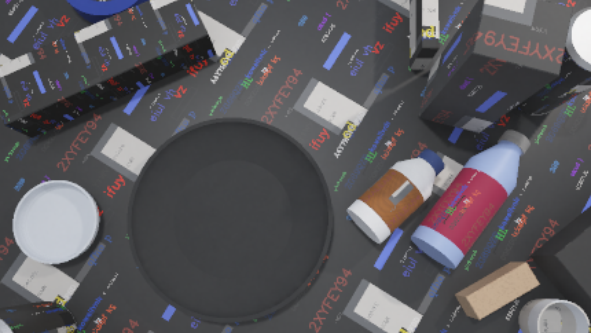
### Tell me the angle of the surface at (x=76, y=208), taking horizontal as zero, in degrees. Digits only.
0

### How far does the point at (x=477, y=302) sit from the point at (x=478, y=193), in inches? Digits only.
4.4

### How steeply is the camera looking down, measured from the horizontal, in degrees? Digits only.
78

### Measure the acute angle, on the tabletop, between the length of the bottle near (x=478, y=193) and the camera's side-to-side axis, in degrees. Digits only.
51

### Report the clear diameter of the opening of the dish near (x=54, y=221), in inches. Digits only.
3.4

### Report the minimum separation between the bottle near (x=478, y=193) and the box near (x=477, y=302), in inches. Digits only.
1.2

